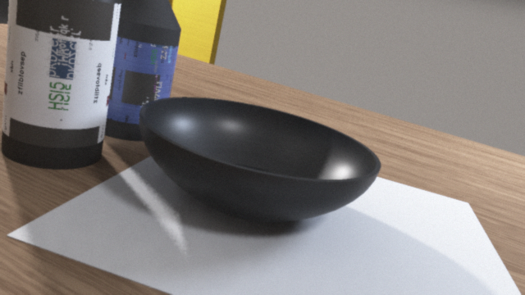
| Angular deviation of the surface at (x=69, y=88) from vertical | 0 deg |
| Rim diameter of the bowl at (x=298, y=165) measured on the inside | 15.4 cm |
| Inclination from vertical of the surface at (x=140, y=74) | 0 deg |
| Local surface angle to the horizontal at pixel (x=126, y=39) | 89 deg |
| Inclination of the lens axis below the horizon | 17 deg |
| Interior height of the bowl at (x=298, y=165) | 4.2 cm |
